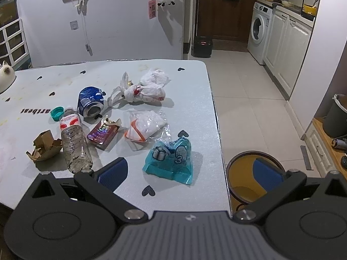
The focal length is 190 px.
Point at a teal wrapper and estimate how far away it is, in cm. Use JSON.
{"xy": [169, 158], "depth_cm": 36.3}
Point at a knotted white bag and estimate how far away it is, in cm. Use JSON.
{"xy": [142, 91], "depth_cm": 53.7}
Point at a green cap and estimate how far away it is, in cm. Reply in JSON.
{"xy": [57, 113], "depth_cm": 49.3}
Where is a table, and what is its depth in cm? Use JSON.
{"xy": [196, 87], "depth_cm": 62.6}
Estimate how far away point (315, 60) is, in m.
1.244
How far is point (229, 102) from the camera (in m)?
1.792
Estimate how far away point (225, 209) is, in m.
0.325
